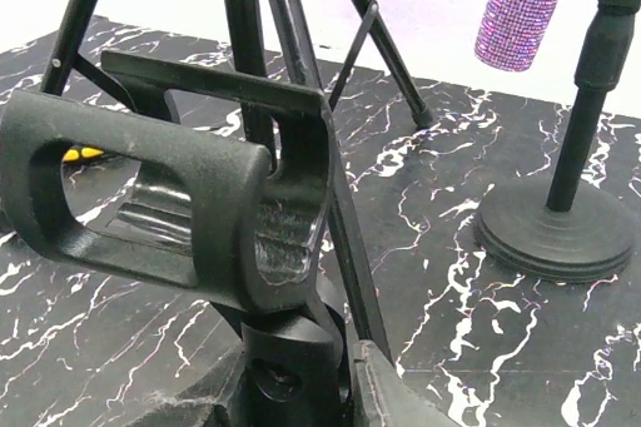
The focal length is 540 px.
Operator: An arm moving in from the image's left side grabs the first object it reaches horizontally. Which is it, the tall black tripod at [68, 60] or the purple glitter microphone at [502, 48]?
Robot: the tall black tripod
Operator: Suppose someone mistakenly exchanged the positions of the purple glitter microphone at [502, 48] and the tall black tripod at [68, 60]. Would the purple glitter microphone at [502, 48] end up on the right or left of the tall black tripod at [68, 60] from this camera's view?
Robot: left
